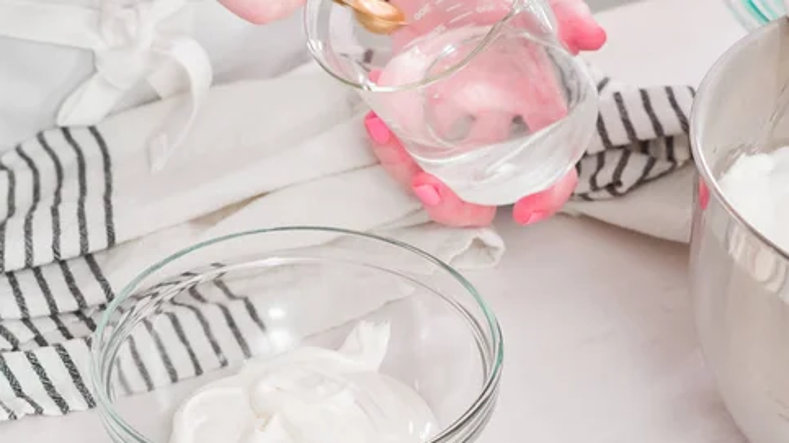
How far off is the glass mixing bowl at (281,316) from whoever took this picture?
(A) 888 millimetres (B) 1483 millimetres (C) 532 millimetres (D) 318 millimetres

(A)

